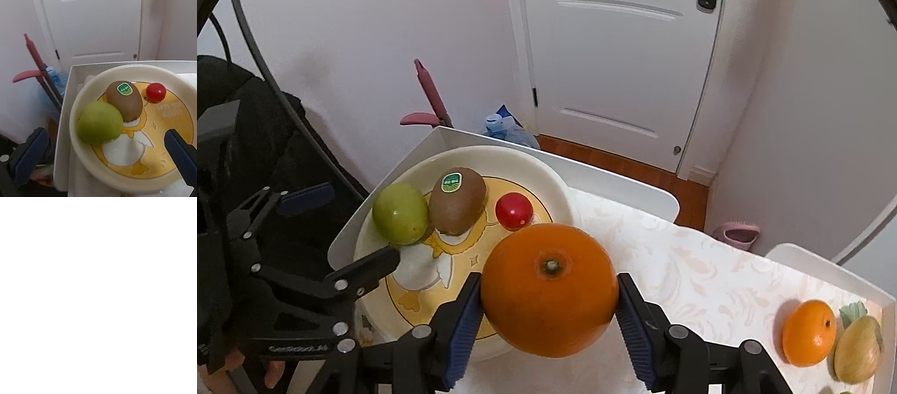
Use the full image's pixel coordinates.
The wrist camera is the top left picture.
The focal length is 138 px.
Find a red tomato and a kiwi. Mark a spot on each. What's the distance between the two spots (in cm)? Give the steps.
Red tomato: pixel (155, 91), depth ~ 19.9 cm
Kiwi: pixel (124, 100), depth ~ 17.6 cm
Offset in the image plane ~ 5.3 cm
Depth offset = 19.9 - 17.6 = 2.3 cm
Total distance = sqrt(offset in the image plane**2 + depth offset**2) = sqrt(5.3**2 + 2.3**2) = 5.8 cm
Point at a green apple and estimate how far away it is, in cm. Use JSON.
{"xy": [100, 123], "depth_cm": 14.4}
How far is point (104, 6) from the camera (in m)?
0.88
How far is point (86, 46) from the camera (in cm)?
114.9
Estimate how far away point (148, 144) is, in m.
0.17
